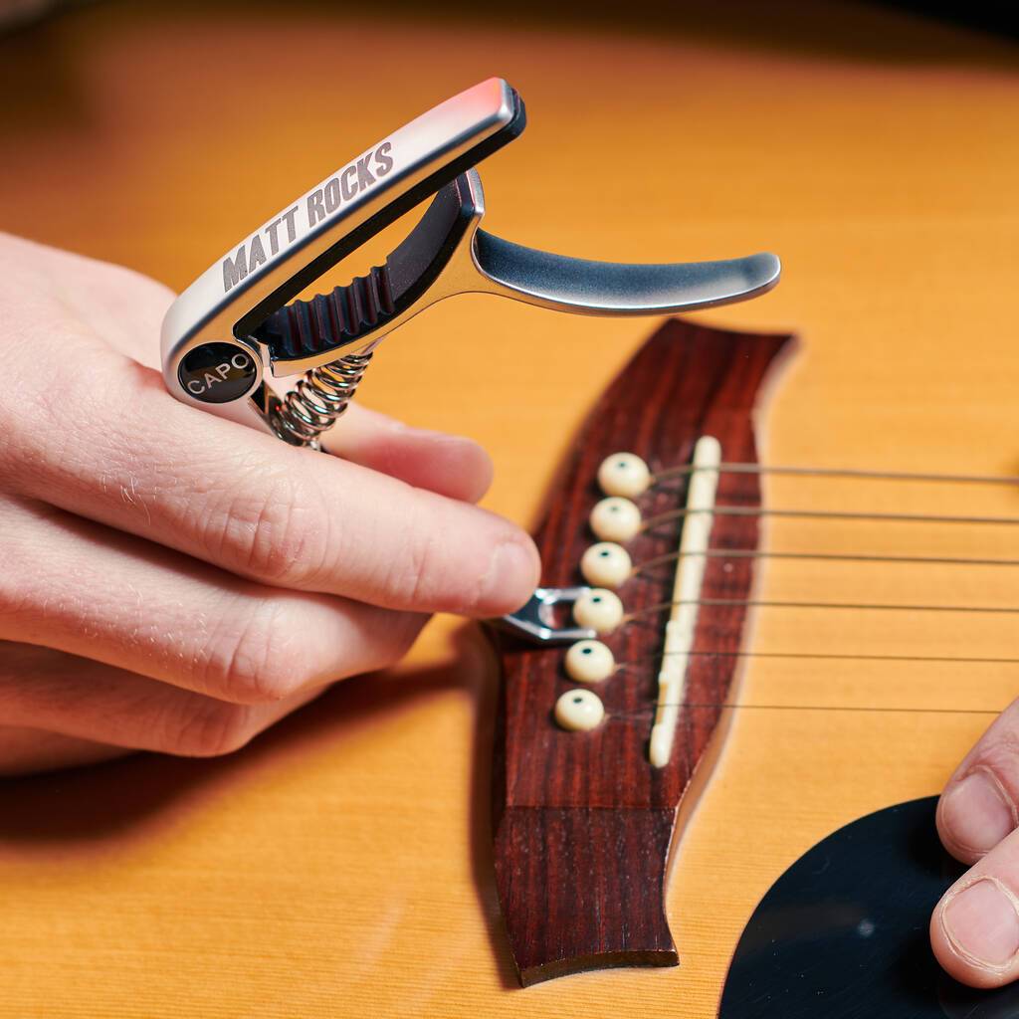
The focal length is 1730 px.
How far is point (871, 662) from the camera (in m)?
0.34
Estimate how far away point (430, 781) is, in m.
0.34
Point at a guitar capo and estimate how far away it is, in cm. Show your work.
Location: (417, 277)
Opposite edges: (162, 337), (773, 256)
Size in pixels = sqrt((773 - 162)^2 + (337 - 256)^2) = 616 px
Real size ≈ 9.8 cm
Distance = focal length * real size / size in pixels = 1730 * 9.8 / 616 = 27.5 cm
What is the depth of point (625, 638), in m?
0.35
